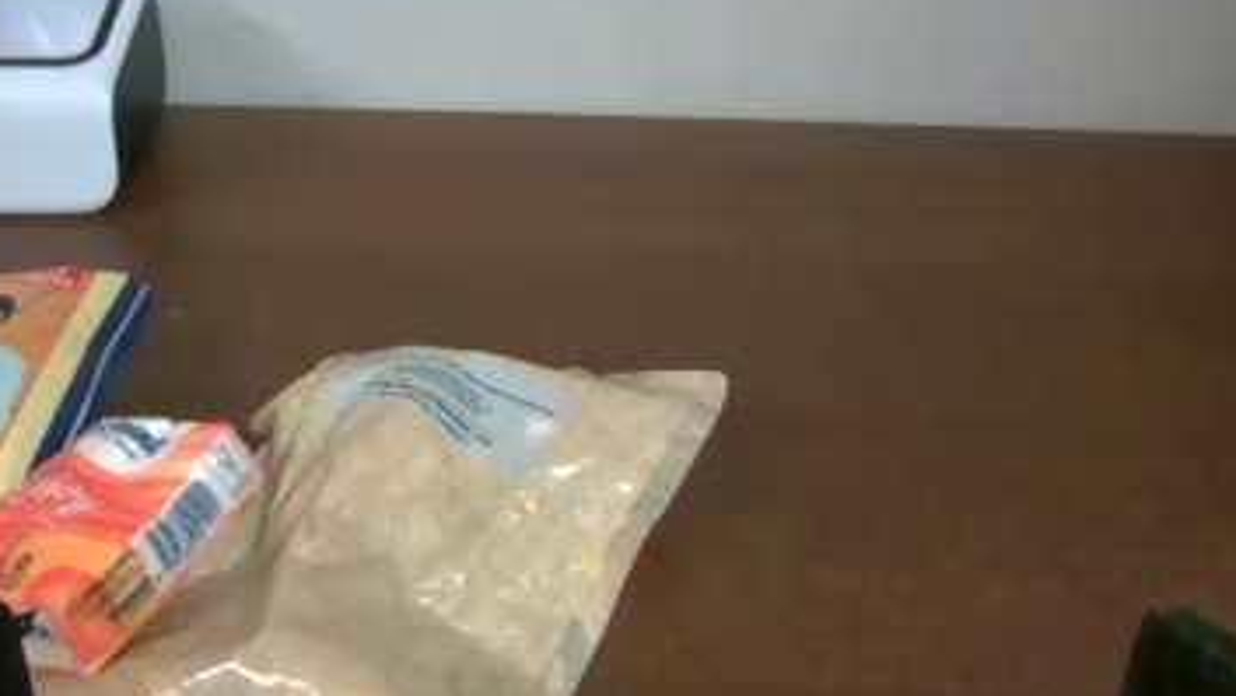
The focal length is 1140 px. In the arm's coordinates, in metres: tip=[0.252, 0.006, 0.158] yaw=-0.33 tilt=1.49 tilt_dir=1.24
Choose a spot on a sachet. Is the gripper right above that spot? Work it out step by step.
Sachet: at (99, 536)
Spot straight below the gripper: below the image
Error right in the image ≈ -0.116 m
Error up in the image ≈ 0.142 m
Image right, in the arm's axes = (cos(yaw), sin(yaw)) = (cos(-0.33), sin(-0.33)) = (0.946, -0.324)
Image up, in the arm's axes = (-sin(yaw), cos(yaw)) = (0.324, 0.946)
Move = error right * image right + error up * image up = -0.116 * (0.946, -0.324) + 0.142 * (0.324, 0.946) = (-0.064, 0.172) m
Goal = tip + move = (0.252, 0.006) + (-0.064, 0.172) = (0.188, 0.178) m
Length of the move = sqrt((-0.064)^2 + 0.172^2) = 0.184 m
Lined up (within 0.02 m)? 0.184 >= 0.02, so no
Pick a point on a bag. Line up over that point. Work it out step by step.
Bag: at (425, 547)
Spot straight below the gripper: below the image
Error right in the image ≈ -0.039 m
Error up in the image ≈ 0.162 m
Image right, in the arm's axes = (cos(yaw), sin(yaw)) = (cos(-0.33), sin(-0.33)) = (0.946, -0.324)
Image up, in the arm's axes = (-sin(yaw), cos(yaw)) = (0.324, 0.946)
Move = error right * image right + error up * image up = -0.039 * (0.946, -0.324) + 0.162 * (0.324, 0.946) = (0.016, 0.166) m
Goal = tip + move = (0.252, 0.006) + (0.016, 0.166) = (0.268, 0.172) m
Length of the move = sqrt(0.016^2 + 0.166^2) = 0.167 m
Lined up before moving (within 0.02 m)? 0.167 >= 0.02, so no
